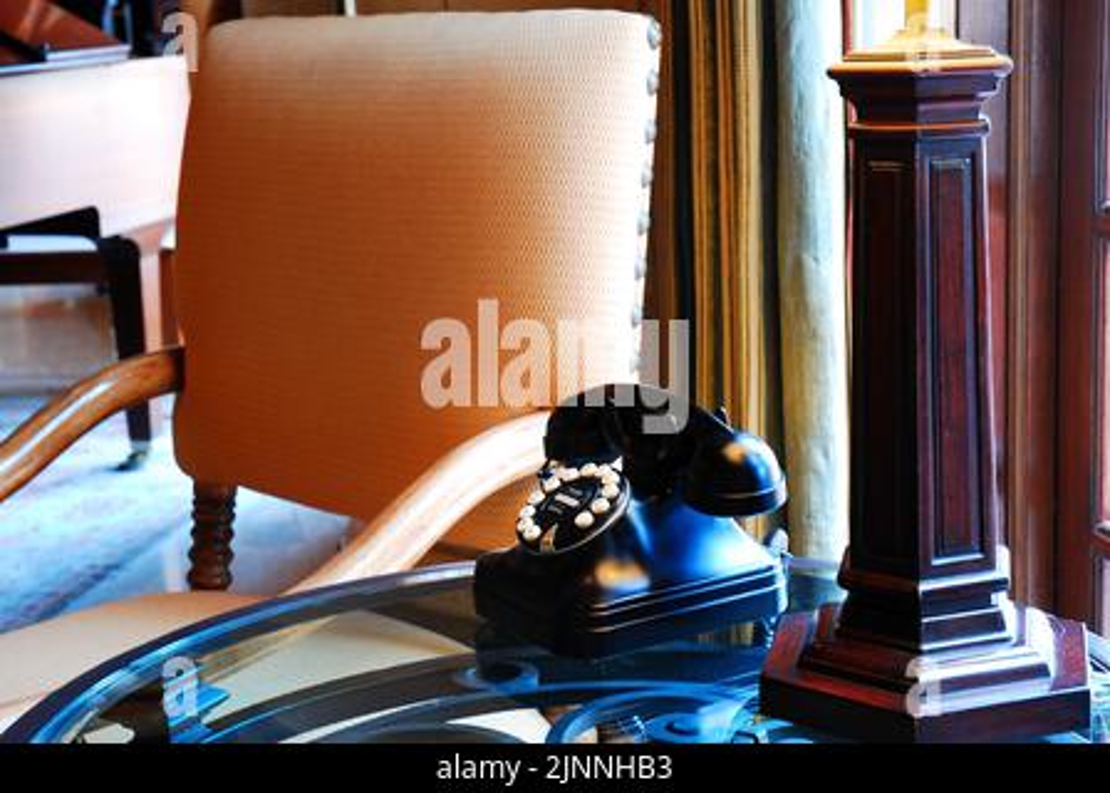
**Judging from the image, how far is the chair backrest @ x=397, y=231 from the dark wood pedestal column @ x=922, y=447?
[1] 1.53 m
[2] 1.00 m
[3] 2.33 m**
2

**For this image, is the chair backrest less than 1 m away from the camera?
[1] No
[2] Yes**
1

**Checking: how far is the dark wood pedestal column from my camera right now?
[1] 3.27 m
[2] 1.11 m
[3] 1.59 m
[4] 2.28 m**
3

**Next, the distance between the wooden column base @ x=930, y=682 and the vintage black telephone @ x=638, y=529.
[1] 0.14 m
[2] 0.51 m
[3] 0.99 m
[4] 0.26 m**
4

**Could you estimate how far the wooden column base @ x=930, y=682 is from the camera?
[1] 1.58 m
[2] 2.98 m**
1

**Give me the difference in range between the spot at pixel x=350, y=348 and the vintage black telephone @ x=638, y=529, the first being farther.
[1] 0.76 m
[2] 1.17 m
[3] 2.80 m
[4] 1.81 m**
1

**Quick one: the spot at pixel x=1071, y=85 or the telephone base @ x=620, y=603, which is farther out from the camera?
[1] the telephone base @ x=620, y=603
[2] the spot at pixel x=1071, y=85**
2

